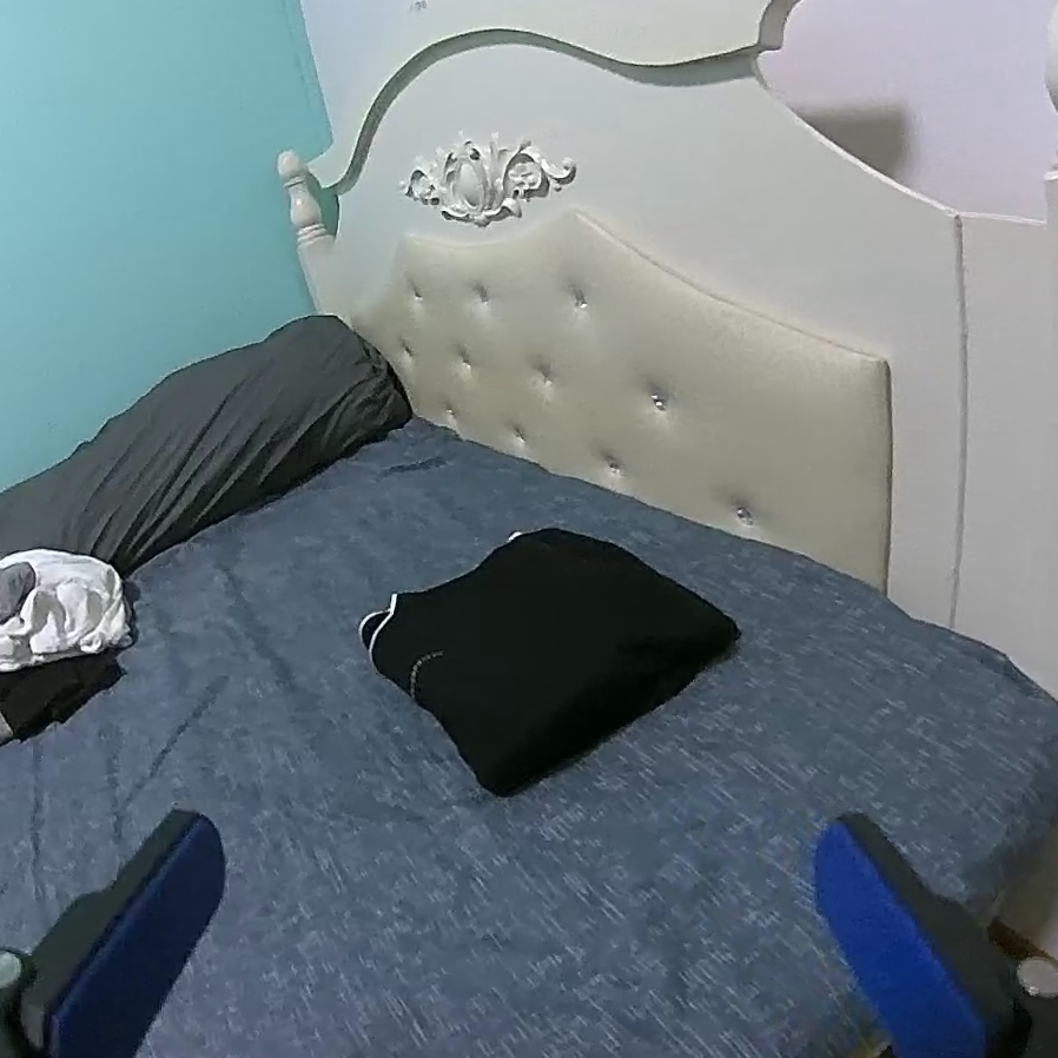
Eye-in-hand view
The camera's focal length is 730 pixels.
What's the range from the camera to the black garment located at [564, 637] in inches?
21.4
width check, the black garment located at [564, 637] vs 4 inches: is it wider
(yes/no)
Yes.
Of the blue bedspread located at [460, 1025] and the long dark grey pillow, which has the smaller depth?
blue bedspread
